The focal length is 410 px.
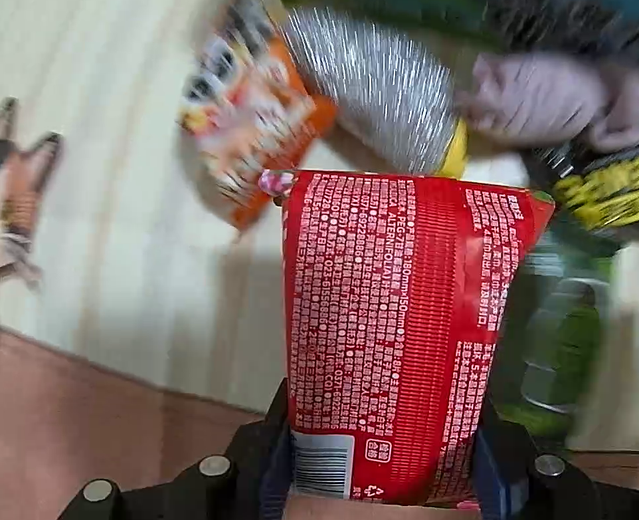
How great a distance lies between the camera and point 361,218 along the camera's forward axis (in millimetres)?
85

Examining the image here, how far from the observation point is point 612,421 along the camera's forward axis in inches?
7.11

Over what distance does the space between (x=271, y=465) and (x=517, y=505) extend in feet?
0.166

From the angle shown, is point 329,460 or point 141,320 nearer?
point 329,460

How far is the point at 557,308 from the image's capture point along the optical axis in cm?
15.4

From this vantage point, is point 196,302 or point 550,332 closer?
point 550,332

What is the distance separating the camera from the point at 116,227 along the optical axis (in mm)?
202

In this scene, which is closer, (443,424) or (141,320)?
(443,424)

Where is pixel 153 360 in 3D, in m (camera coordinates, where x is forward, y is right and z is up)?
(0.199, -0.089, -0.051)

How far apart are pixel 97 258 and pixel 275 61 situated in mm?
138

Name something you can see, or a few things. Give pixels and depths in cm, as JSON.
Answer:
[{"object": "desk", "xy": [63, 96], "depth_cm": 20.7}, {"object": "orange snack bag", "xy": [250, 114], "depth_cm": 17.0}, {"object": "red packet", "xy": [395, 320], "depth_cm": 8.4}, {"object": "silver scrubber", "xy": [377, 96], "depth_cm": 16.4}]

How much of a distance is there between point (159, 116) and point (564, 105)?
0.677ft

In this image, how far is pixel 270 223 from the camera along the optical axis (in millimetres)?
196

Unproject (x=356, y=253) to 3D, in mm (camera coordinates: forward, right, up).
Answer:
(84, 8, 1)

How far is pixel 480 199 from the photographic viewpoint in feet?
0.282

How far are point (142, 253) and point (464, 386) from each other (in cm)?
17.4

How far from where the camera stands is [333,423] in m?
0.088

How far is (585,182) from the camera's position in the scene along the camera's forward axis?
166 millimetres
